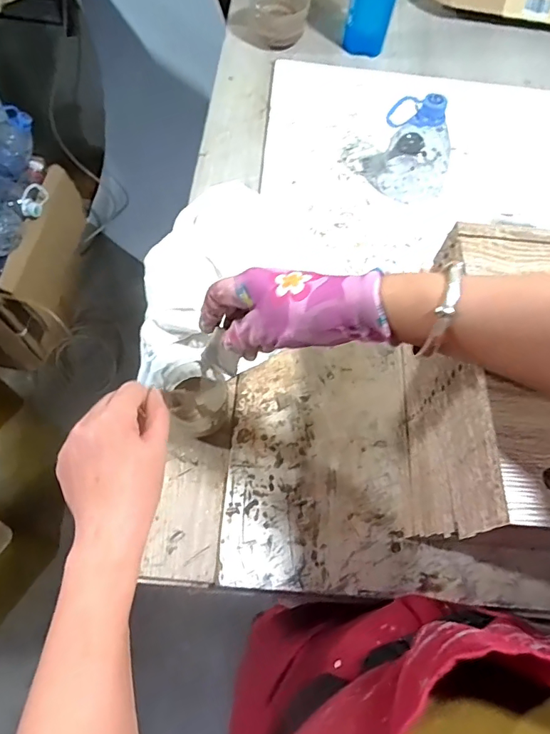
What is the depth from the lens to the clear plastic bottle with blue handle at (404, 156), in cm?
62.2
